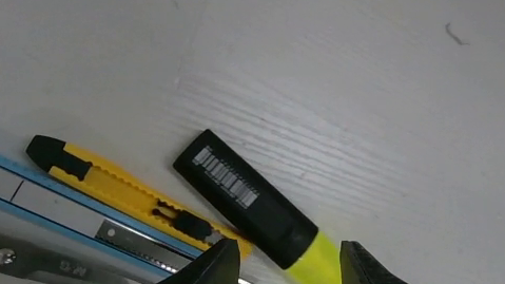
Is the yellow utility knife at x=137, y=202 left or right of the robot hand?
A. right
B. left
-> B
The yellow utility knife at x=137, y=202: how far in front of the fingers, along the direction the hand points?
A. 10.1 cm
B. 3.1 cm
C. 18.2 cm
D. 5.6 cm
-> B
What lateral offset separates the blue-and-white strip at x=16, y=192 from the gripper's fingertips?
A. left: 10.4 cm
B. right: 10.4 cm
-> A
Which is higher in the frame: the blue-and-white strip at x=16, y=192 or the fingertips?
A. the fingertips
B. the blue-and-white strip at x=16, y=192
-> B
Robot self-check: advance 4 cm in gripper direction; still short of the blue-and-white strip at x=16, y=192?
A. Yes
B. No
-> B
